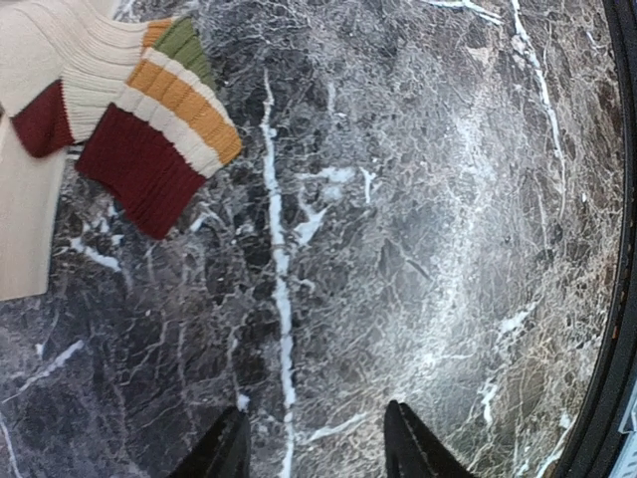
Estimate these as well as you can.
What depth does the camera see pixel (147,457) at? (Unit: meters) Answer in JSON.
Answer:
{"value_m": 0.162}
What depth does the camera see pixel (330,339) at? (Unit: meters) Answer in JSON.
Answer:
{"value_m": 0.162}
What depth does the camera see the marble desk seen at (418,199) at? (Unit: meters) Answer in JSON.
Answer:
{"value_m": 0.163}
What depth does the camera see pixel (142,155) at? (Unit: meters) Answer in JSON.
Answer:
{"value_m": 0.148}
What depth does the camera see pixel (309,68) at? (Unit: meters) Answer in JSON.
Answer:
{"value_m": 0.165}
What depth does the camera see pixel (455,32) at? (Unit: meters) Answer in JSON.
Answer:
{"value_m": 0.164}
